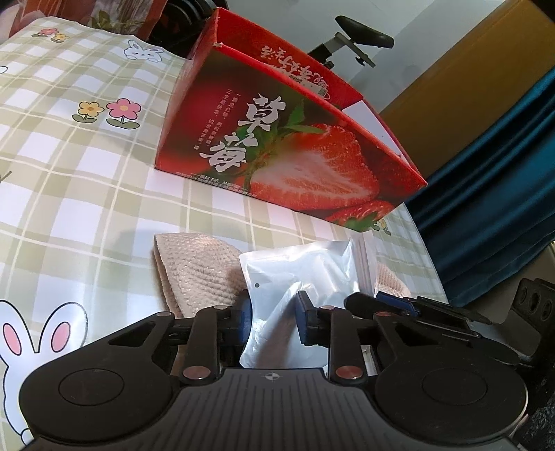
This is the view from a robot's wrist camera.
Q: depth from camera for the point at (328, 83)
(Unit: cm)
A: 38.5 cm
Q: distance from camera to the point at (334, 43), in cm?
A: 79.6 cm
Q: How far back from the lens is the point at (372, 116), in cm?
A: 39.4 cm
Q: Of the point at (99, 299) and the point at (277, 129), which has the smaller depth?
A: the point at (99, 299)
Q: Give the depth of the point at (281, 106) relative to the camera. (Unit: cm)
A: 18.6 cm
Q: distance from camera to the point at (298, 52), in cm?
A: 33.1 cm
